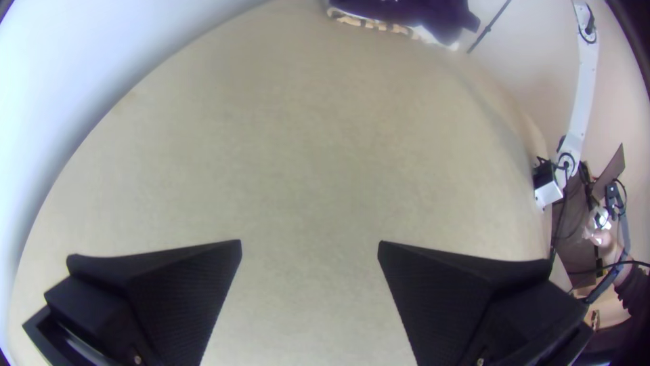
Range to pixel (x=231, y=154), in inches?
8.8 inches
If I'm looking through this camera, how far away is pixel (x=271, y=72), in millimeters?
273 millimeters
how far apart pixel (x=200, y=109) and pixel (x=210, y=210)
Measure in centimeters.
12.1 centimeters
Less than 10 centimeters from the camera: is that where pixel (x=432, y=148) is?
no
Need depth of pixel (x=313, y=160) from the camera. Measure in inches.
9.3 inches
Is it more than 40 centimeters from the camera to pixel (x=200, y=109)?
no
